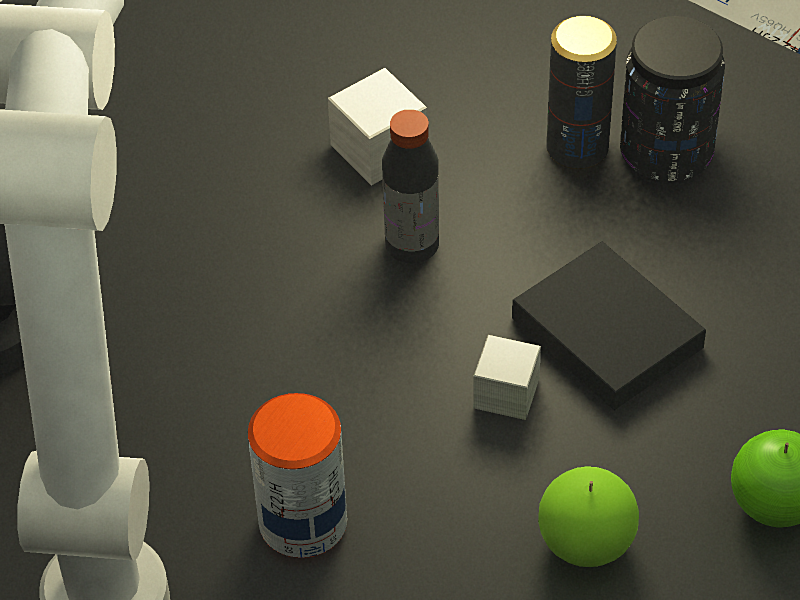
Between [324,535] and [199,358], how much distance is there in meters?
0.215

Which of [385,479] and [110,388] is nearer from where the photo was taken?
[110,388]

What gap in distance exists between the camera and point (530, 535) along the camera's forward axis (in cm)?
165.6

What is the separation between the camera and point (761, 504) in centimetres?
161.8

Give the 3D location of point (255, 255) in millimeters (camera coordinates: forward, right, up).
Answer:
(1836, -119, 37)

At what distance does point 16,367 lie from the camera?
1761 mm

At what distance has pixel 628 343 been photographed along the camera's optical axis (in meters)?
1.738

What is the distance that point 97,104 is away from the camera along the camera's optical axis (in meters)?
1.545

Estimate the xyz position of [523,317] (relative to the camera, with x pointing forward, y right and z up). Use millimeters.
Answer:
(1770, 98, -14)

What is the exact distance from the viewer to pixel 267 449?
1.561m

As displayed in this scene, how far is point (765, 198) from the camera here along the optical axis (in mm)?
1865

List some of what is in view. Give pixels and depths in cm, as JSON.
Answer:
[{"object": "box", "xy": [608, 325], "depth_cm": 175.0}, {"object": "jar", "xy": [672, 98], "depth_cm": 179.6}]

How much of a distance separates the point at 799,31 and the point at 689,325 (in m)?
1.495

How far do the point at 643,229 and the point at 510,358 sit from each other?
208mm

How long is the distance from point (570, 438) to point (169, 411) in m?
0.312

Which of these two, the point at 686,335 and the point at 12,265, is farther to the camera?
the point at 686,335

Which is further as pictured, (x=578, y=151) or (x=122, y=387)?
(x=578, y=151)

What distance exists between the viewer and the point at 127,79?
6.464 feet
